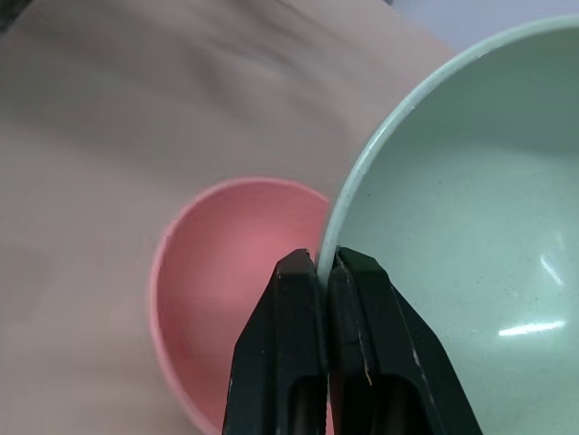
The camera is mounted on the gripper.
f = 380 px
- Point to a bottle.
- I don't see the bottle anywhere in the frame.
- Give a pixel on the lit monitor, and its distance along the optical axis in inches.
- I can't spot any lit monitor.
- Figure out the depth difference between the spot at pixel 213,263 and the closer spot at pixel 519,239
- About 2.8 inches
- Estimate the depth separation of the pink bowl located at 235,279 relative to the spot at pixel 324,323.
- About 5.4 inches
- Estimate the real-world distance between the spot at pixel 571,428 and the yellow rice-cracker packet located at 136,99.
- This photo doesn't show any yellow rice-cracker packet.
